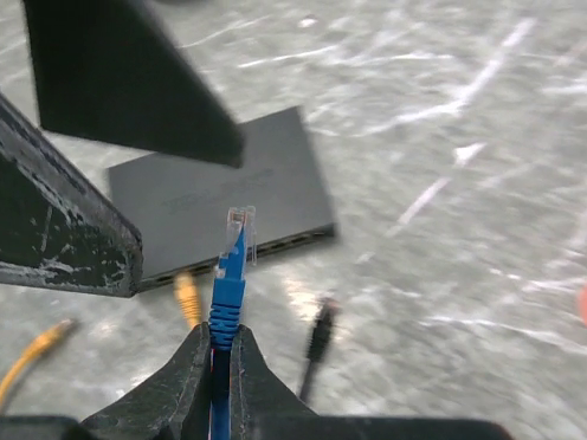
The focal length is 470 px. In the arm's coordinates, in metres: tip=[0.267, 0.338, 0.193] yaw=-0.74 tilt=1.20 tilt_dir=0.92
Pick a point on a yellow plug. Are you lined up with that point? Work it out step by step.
Yellow plug: at (186, 291)
Where the gripper would land if lowered vertically: (221, 337)
Error right in the picture ~ -0.072 m
Error up in the picture ~ 0.067 m
Picture right, in the arm's axes = (cos(yaw), sin(yaw)) = (cos(-0.74), sin(-0.74)) = (0.738, -0.674)
Picture up, in the arm's axes = (-sin(yaw), cos(yaw)) = (0.674, 0.738)
Move = error right * picture right + error up * picture up = -0.072 * (0.738, -0.674) + 0.067 * (0.674, 0.738) = (-0.008, 0.098) m
New position = tip + move = (0.267, 0.338) + (-0.008, 0.098) = (0.259, 0.436) m
Distance to move = sqrt((-0.008)**2 + 0.098**2) = 0.098 m
Lined up (within 0.02 m)? 0.098 >= 0.02, so no
